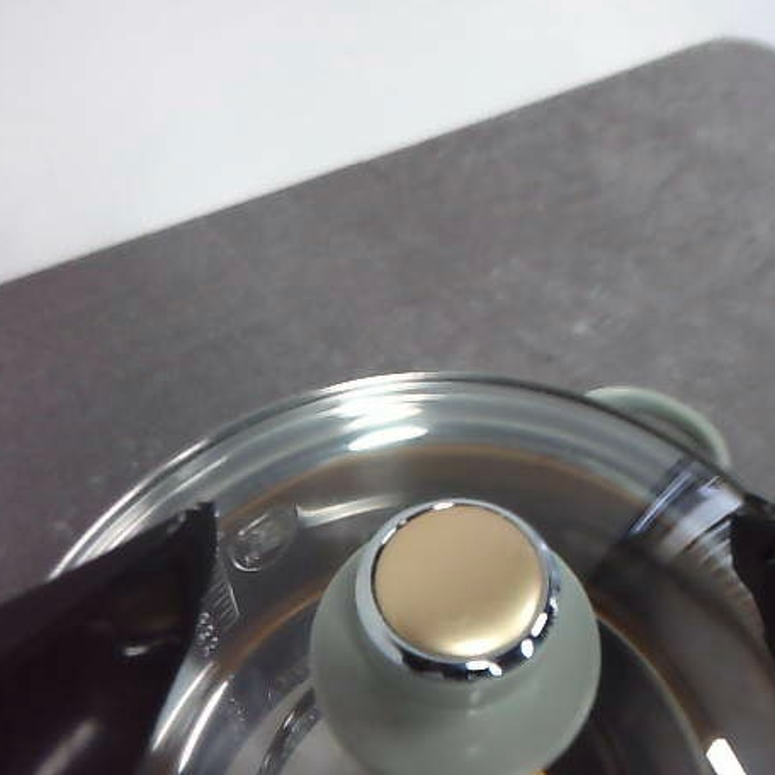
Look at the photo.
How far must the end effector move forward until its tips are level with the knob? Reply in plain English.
Only counting the approach direction, the knob is forward of the fingertip plane by 2.8 centimeters.
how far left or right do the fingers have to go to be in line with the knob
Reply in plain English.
The TCP must translate sideways to align with the knob, by 0.5 centimeters left.
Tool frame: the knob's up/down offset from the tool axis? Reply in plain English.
The TCP, moving up or down in the tool frame to center on the knob, needs to go 4.5 centimeters down.
